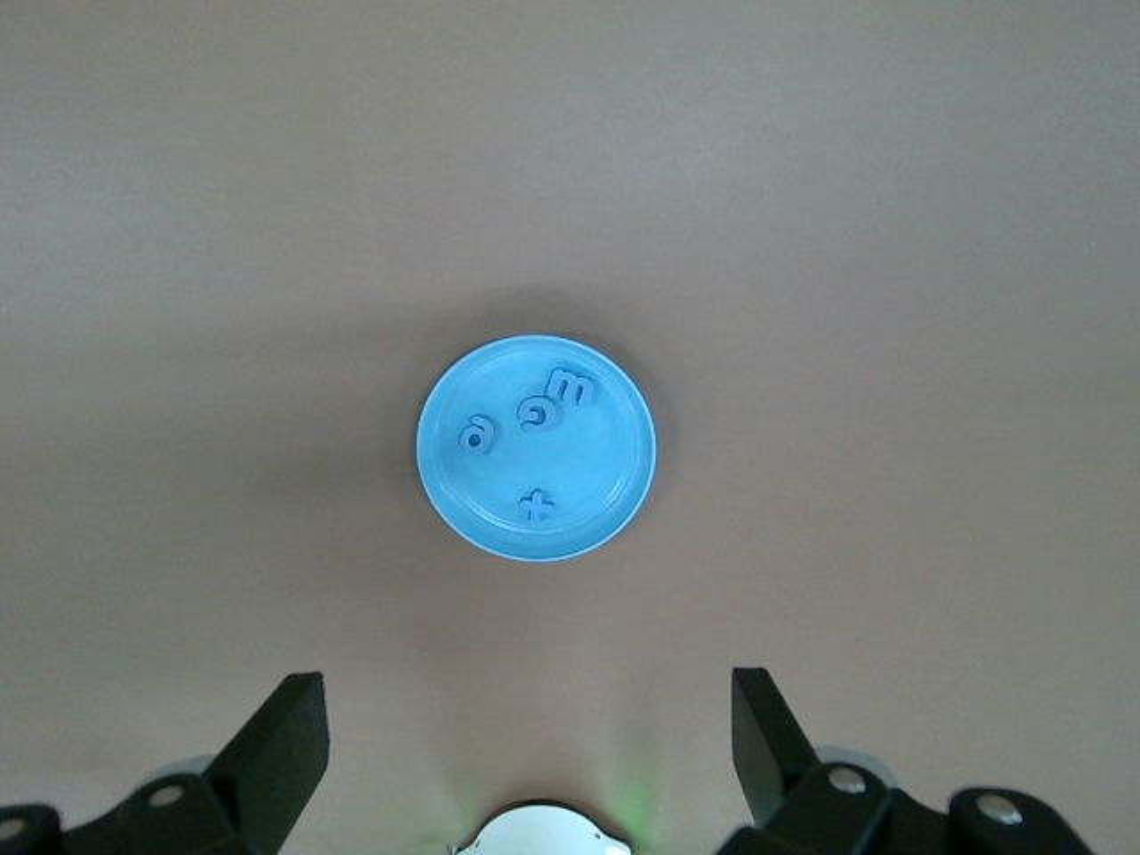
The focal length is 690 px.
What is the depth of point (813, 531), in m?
0.616
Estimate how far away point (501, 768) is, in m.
0.688
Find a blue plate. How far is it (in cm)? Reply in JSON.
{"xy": [537, 440], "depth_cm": 58.9}
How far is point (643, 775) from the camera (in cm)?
69.2
